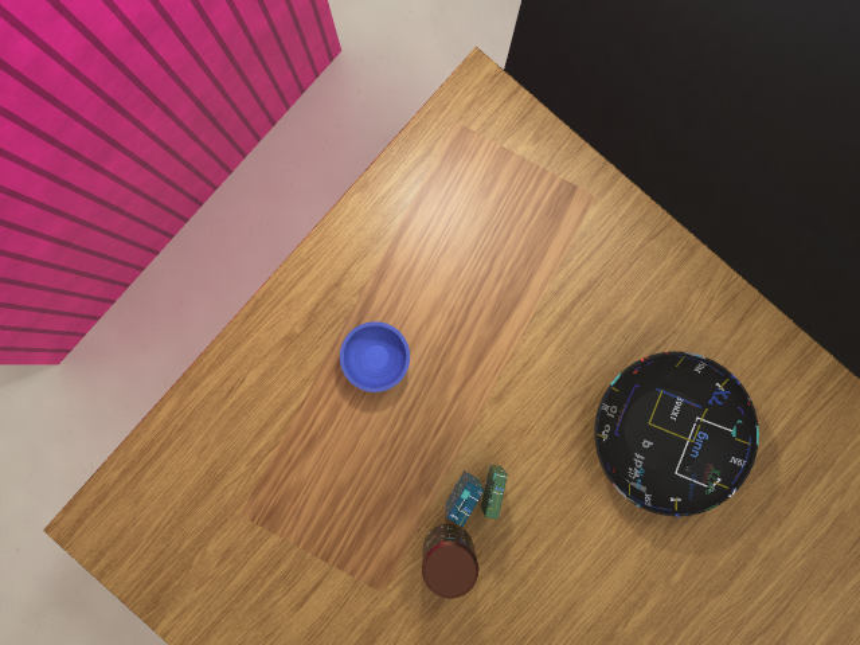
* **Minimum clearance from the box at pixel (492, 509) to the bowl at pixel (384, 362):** 16 centimeters
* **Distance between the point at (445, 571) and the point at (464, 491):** 9 centimeters
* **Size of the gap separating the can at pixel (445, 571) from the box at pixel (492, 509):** 4 centimeters
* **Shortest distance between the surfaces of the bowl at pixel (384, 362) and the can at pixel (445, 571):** 19 centimeters
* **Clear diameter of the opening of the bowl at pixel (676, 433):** 20 centimeters
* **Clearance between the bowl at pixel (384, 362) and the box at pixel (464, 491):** 14 centimeters
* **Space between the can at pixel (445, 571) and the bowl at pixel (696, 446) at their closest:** 19 centimeters
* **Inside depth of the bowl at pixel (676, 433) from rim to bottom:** 5 centimeters
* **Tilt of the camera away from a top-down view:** 3°
